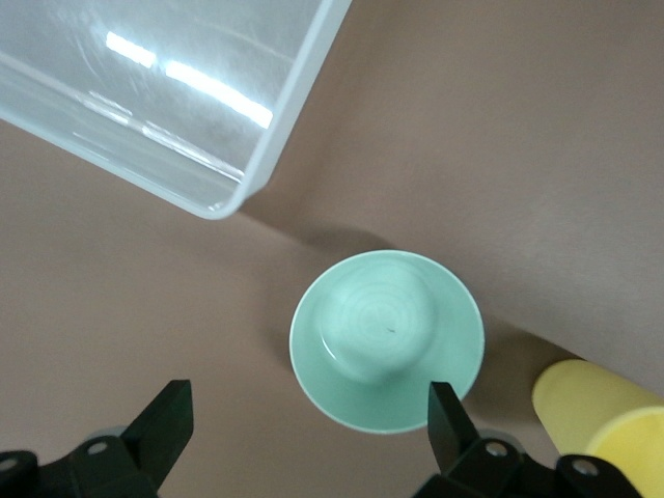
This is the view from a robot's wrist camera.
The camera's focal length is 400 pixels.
> Give the vector from the gripper fingertips to the cup in millimeters, in the camera frame with x right, y up, z backward.
(165, -30, -62)
